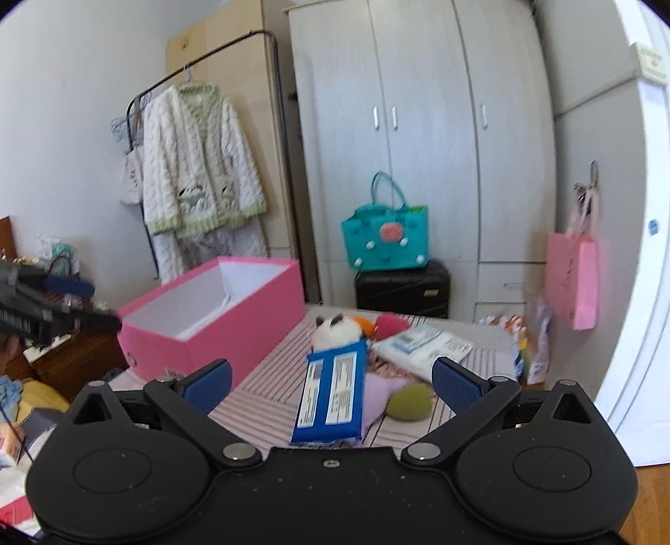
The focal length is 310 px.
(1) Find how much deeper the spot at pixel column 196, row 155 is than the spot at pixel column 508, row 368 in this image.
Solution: approximately 0.701 m
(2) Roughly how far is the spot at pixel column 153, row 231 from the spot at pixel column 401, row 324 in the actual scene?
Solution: approximately 0.968 m
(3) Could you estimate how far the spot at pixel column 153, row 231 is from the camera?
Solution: approximately 1.006 m
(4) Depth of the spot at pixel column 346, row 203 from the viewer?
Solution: approximately 1.252 m
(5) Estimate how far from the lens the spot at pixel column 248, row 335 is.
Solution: approximately 0.463 m
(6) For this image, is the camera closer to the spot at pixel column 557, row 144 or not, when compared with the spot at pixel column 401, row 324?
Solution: no
